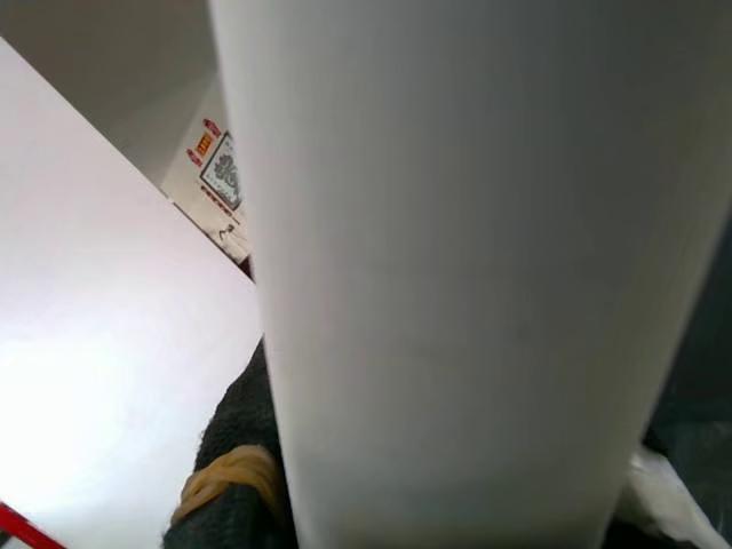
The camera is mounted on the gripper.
Where along the depth axis is point <464, 403>, counting from the camera (cm)?
~5.5 centimetres
Please determine how far apart point <614, 108> and point <343, 189> are. (in cm)
~2.7 centimetres
So how far away from us is point <343, 189> in this picture (cm)?
~4.9 centimetres
Say the depth of point <614, 108>. (in cm)
~4.2 centimetres
